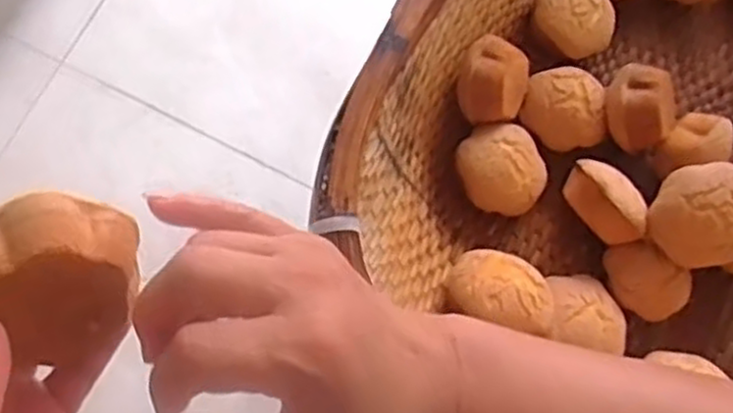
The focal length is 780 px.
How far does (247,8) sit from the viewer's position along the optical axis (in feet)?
4.546

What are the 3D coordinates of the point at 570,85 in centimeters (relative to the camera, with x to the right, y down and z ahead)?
(15.9, -9.5, 62.1)

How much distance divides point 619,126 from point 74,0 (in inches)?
40.94

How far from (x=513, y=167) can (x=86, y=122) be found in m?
0.907

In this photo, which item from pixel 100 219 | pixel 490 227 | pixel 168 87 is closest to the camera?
pixel 100 219

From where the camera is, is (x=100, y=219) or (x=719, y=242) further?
(x=719, y=242)

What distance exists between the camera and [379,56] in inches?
18.22

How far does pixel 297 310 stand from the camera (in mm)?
258

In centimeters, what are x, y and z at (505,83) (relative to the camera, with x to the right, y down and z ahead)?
(10.5, -9.4, 59.9)

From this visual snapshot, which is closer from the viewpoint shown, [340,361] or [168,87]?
[340,361]

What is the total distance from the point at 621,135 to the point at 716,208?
0.090 m

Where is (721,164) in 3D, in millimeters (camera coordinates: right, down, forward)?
(252, -31, 575)

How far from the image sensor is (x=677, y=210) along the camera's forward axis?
0.581 metres

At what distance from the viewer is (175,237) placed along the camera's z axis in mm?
1282

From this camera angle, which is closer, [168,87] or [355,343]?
[355,343]

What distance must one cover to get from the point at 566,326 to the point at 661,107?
0.181 m

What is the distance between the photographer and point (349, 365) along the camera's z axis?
0.255m

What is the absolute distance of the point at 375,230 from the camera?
0.557 m

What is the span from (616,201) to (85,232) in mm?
418

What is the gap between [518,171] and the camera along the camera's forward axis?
0.609 metres

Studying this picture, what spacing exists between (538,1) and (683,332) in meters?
0.283

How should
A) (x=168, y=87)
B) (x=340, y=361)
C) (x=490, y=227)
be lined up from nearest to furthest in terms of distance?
1. (x=340, y=361)
2. (x=490, y=227)
3. (x=168, y=87)

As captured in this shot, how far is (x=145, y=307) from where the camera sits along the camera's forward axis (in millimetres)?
260
